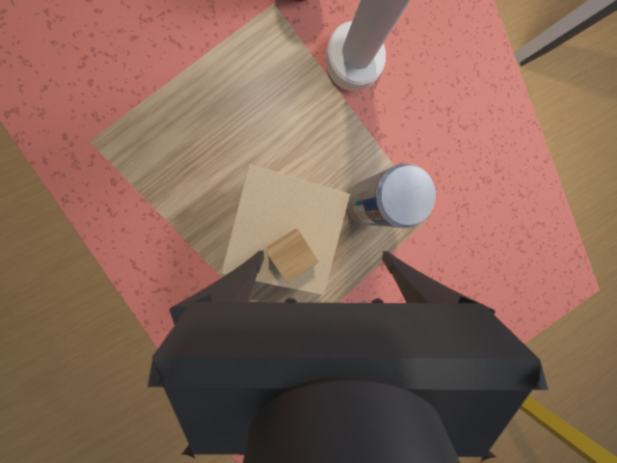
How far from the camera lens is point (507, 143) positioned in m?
0.384

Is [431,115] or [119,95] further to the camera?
[431,115]

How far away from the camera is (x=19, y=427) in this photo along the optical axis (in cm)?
90.1

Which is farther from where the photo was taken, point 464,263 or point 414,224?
point 464,263

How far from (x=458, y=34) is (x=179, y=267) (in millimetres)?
585

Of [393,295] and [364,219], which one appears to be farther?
[393,295]

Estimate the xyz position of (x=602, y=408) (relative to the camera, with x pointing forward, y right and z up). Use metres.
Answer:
(1.406, 1.935, -1.166)

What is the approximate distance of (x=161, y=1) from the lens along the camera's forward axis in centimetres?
28.9

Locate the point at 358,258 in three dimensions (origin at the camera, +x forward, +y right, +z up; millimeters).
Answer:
(352, 82, -45)

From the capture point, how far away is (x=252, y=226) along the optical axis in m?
0.242

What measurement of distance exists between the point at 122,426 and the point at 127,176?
51.47 inches

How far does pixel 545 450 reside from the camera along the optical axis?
1.351 meters

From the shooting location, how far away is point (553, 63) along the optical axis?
1205mm

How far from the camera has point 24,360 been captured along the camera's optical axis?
89.0 cm

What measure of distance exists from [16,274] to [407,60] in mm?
1516

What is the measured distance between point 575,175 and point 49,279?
274.3 centimetres

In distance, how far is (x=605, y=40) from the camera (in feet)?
4.105

